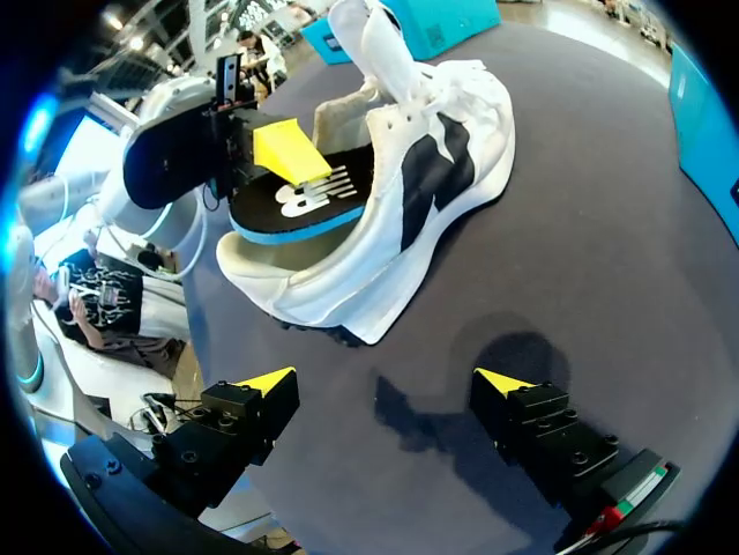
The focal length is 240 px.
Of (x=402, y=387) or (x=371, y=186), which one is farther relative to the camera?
(x=402, y=387)

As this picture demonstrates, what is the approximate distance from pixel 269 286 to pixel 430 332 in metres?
0.114

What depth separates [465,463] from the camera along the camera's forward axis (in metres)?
0.134

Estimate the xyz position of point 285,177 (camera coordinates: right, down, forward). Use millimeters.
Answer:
(-46, -48, 96)

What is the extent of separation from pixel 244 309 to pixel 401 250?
236 millimetres

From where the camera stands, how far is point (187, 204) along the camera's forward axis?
0.542 meters

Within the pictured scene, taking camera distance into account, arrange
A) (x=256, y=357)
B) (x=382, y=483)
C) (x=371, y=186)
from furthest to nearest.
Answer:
(x=256, y=357)
(x=382, y=483)
(x=371, y=186)

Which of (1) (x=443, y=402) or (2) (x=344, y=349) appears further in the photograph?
(2) (x=344, y=349)

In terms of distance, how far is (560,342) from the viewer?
0.132 meters

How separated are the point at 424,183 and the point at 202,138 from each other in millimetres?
153

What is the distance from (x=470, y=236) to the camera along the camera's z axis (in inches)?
7.04

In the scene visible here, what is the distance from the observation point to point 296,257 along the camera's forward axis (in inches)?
4.81

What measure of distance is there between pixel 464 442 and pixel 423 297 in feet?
0.373

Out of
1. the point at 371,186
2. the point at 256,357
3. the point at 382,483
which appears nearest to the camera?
the point at 371,186

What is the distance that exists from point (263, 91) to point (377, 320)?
2437 millimetres

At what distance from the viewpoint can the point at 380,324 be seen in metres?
0.179

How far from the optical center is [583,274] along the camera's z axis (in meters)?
0.134

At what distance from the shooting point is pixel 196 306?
13.44 inches

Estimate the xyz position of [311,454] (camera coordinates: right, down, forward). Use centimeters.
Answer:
(-7.2, 16.3, 18.3)

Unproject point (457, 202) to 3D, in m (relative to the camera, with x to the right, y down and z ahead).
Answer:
(0.050, -0.056, 0.157)

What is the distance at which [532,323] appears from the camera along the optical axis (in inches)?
5.68

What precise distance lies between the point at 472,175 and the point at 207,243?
47.9 centimetres
